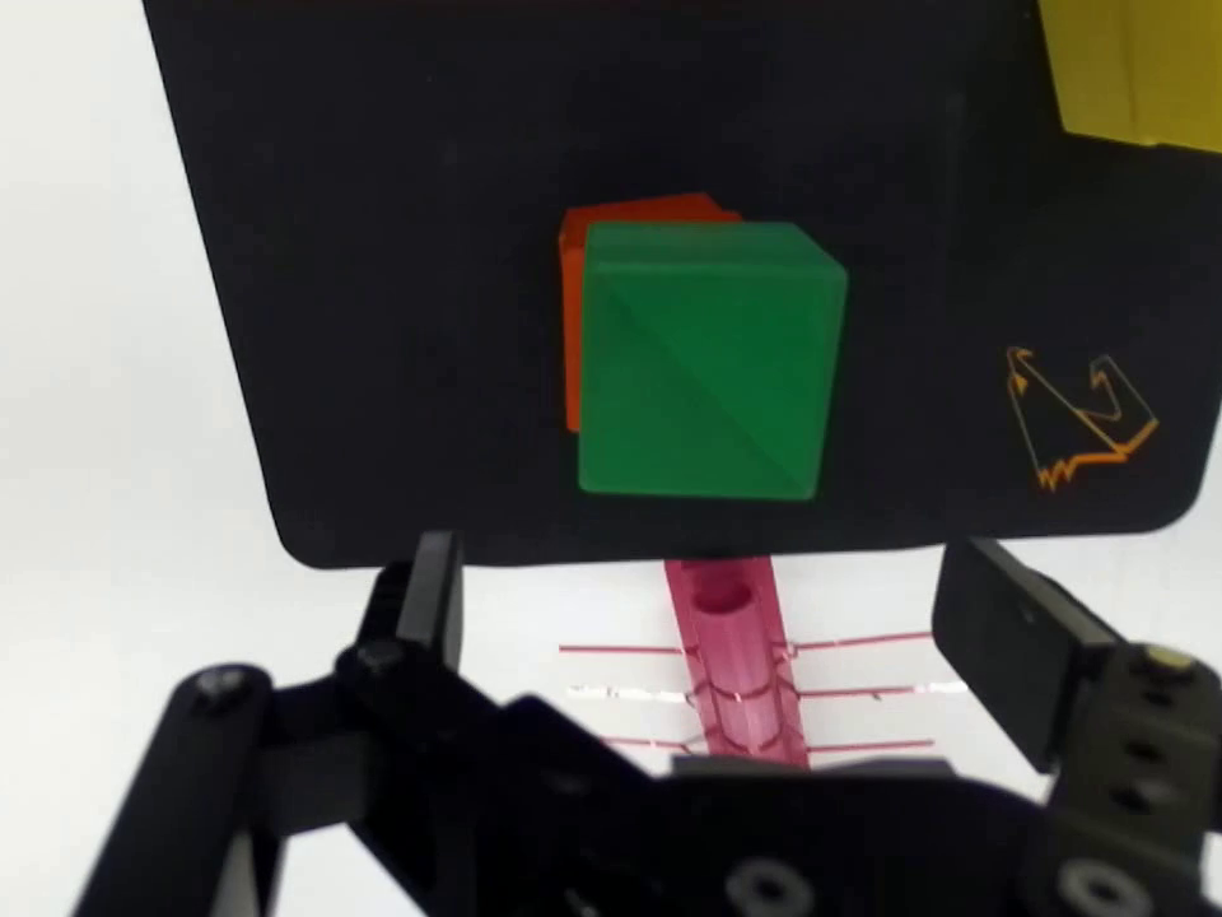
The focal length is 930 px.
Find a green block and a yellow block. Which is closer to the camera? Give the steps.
Green block: at (710, 294), depth: about 17.7 cm
Yellow block: at (1208, 74), depth: about 21.6 cm
Compare the depths: 17.7 < 21.6
Closer to the camera: green block
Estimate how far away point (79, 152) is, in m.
0.340
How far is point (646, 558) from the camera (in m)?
0.398
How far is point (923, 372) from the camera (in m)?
0.351
